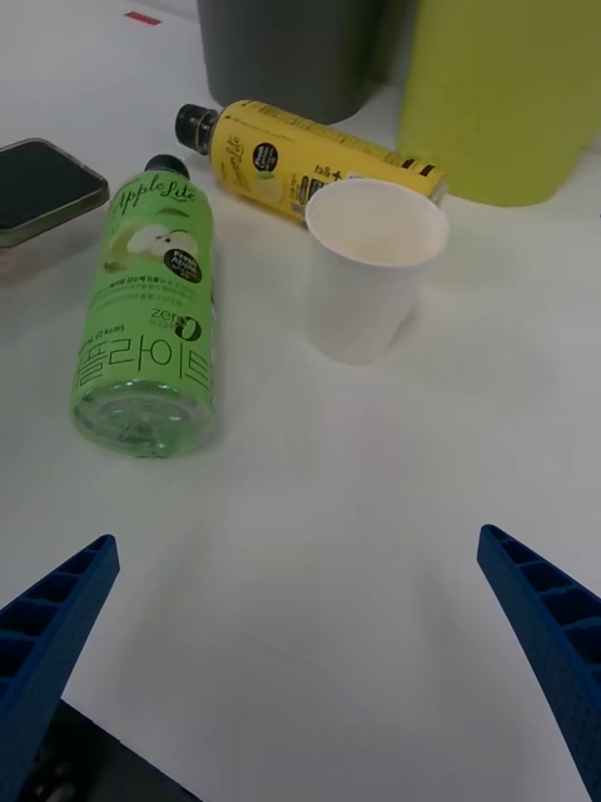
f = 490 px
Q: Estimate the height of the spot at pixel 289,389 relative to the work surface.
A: It's 0.000 metres up.
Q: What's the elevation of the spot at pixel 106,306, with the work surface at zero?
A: It's 0.061 metres up.
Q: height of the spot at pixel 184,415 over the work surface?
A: It's 0.040 metres up.
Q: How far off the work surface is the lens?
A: It's 0.223 metres up.
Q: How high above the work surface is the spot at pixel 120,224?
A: It's 0.060 metres up.
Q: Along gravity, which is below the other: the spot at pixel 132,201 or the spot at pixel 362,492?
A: The spot at pixel 362,492 is lower.
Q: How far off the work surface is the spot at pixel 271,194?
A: Its height is 0.024 metres.
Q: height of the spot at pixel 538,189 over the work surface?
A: It's 0.015 metres up.
